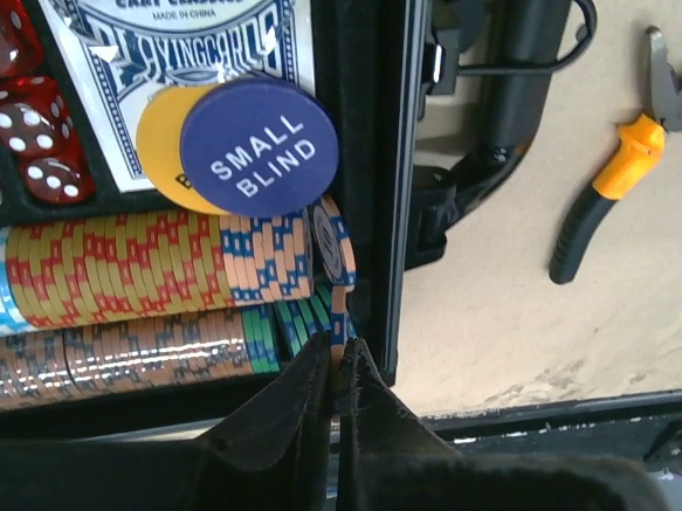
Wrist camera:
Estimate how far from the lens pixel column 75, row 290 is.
0.165 m

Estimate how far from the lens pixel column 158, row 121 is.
0.144 m

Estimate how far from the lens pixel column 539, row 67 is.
0.153 m

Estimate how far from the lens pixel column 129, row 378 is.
0.200 m

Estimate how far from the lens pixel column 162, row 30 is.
0.127 m

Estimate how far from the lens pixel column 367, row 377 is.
0.108 m

